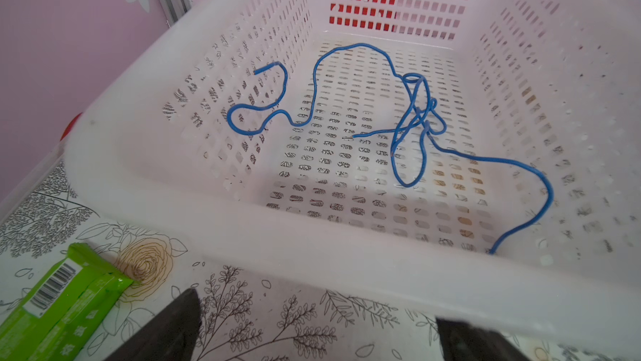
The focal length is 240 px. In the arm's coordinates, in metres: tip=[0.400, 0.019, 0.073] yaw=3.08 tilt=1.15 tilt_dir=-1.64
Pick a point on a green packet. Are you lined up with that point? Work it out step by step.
Green packet: at (55, 318)
Where the gripper would land, going straight down: (317, 303)
Error right in the picture ≈ -0.141 m
Error up in the picture ≈ 0.003 m
Picture right, in the arm's axes = (cos(yaw), sin(yaw)) = (cos(3.08), sin(3.08)) = (-0.998, 0.062)
Picture up, in the arm's axes = (-sin(yaw), cos(yaw)) = (-0.062, -0.998)
Move = error right × picture right + error up × picture up = -0.141 × (-0.998, 0.062) + 0.003 × (-0.062, -0.998) = (0.141, -0.012) m
Target = tip + move = (0.400, 0.019) + (0.141, -0.012) = (0.541, 0.007) m
Length of the move = √(0.141² + (-0.012)²) = 0.142 m
Lined up (within 0.02 m)? 0.142 ≥ 0.02, so no
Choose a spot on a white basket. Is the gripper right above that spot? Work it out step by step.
White basket: at (553, 88)
Where the gripper would land, going straight down: (317, 303)
Error right in the picture ≈ 0.175 m
Error up in the picture ≈ 0.130 m
Picture right, in the arm's axes = (cos(yaw), sin(yaw)) = (cos(3.08), sin(3.08)) = (-0.998, 0.062)
Picture up, in the arm's axes = (-sin(yaw), cos(yaw)) = (-0.062, -0.998)
Move = error right × picture right + error up × picture up = 0.175 × (-0.998, 0.062) + 0.130 × (-0.062, -0.998) = (-0.183, -0.119) m
Target = tip + move = (0.400, 0.019) + (-0.183, -0.119) = (0.217, -0.100) m
Length of the move = √((-0.183)² + (-0.119)²) = 0.218 m
Lined up (within 0.02 m)? 0.218 ≥ 0.02, so no
